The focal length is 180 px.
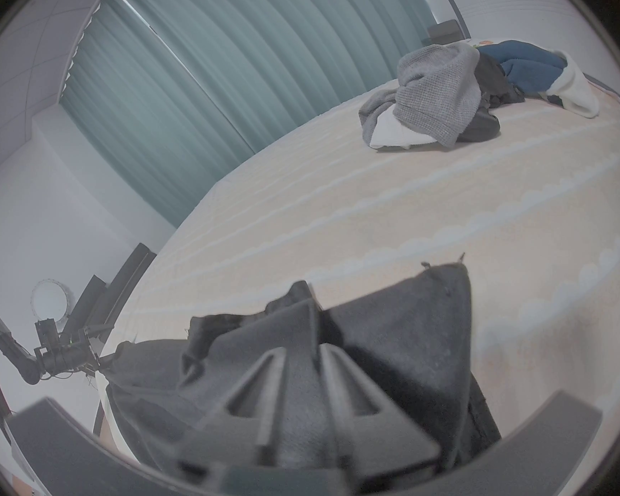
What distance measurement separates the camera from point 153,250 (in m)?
1.85

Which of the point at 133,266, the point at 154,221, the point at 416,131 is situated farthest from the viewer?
the point at 154,221

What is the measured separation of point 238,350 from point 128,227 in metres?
2.60

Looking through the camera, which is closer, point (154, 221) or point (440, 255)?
point (440, 255)

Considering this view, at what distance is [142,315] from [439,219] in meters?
0.62

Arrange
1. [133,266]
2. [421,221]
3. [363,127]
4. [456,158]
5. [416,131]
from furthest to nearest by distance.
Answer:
1. [133,266]
2. [363,127]
3. [416,131]
4. [456,158]
5. [421,221]

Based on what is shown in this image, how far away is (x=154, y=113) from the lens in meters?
1.10

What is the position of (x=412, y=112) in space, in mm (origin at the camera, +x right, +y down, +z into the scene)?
(122, -158, 174)

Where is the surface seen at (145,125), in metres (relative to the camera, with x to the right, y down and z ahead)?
(-1.531, -1.176, 1.164)

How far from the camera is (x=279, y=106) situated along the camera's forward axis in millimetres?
1165

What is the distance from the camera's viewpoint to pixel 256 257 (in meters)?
0.24

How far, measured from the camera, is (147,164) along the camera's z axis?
1.46 m

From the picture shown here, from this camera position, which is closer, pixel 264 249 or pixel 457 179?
pixel 457 179

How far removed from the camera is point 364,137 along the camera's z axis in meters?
0.29

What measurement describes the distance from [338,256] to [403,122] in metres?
0.20

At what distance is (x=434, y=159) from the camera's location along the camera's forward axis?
0.596ft

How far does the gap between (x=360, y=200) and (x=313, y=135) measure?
499 mm

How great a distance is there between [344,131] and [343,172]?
0.24 m

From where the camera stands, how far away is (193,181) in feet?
5.44

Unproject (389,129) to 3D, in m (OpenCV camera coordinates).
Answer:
(0.111, -0.161, 0.220)

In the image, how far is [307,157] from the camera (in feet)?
1.37

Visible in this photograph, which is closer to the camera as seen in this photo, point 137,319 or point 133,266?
point 137,319

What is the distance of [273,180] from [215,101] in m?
1.36
